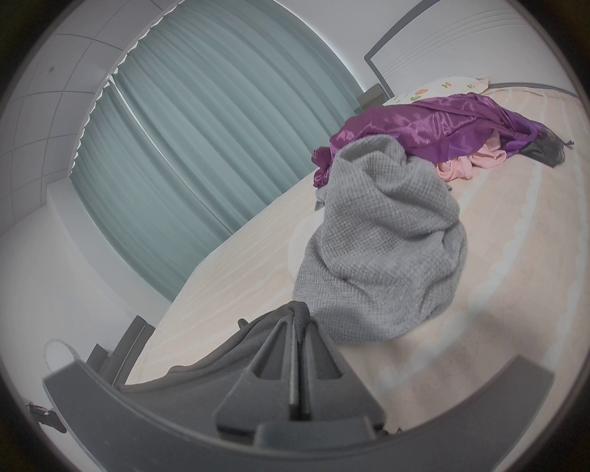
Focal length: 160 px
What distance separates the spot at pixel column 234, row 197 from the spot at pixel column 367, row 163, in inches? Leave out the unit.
53.5
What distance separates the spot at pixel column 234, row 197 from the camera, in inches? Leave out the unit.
51.7
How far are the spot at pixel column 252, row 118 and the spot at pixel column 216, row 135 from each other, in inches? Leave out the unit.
12.9
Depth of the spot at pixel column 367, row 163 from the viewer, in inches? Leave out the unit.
4.6
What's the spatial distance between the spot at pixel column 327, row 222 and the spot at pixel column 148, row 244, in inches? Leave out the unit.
87.7
